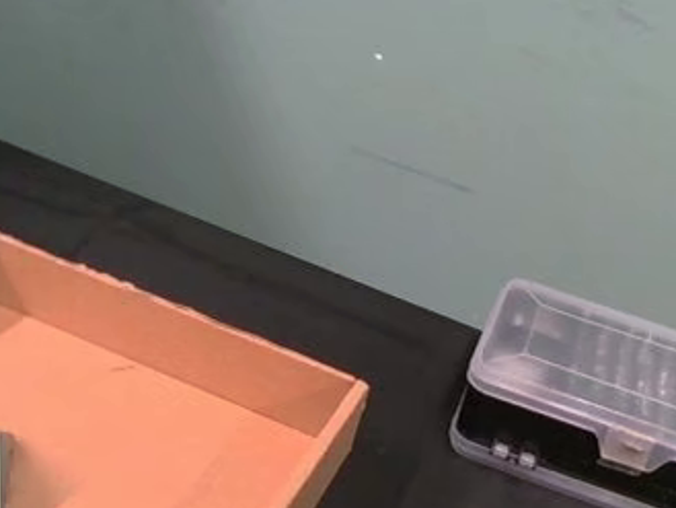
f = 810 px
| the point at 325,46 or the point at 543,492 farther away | point at 325,46 |
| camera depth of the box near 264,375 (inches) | 14.3 |
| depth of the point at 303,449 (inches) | 14.1 |
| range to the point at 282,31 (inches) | 29.0 |
